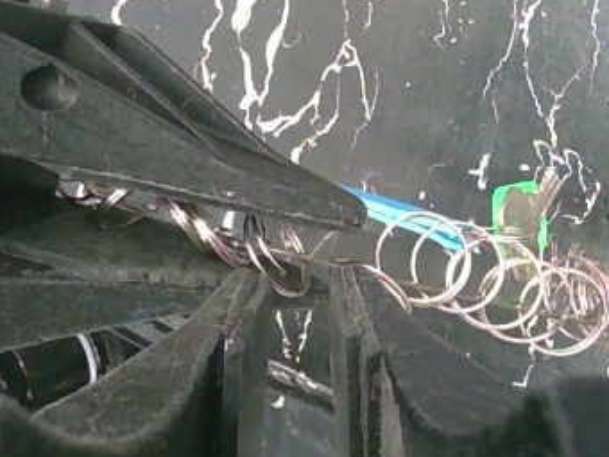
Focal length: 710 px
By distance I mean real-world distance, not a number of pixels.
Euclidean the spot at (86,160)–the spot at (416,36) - 23.1 cm
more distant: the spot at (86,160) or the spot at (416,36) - the spot at (416,36)
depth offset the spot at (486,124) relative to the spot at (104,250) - 16.6 cm
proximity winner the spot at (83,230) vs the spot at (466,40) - the spot at (83,230)
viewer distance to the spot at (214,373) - 9.2 cm
